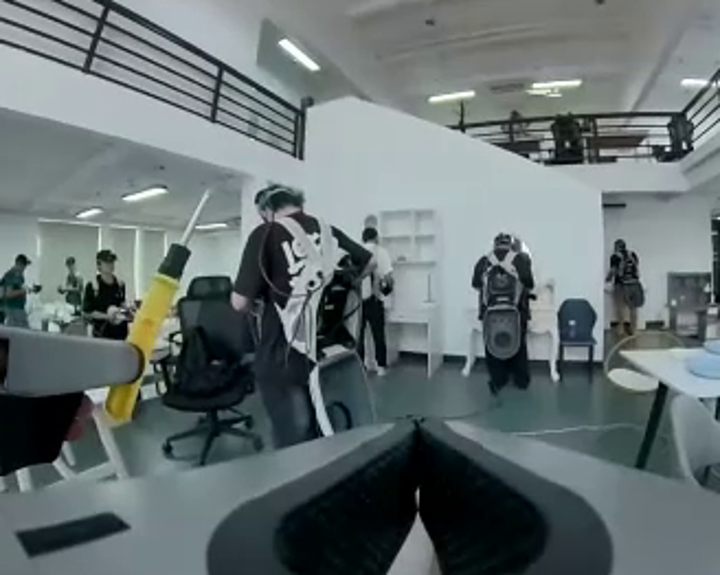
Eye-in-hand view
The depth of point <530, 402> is 264 centimetres.
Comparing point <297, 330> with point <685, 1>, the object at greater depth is point <685, 1>.
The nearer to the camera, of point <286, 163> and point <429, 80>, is point <286, 163>.
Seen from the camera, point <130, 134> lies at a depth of 290 centimetres.
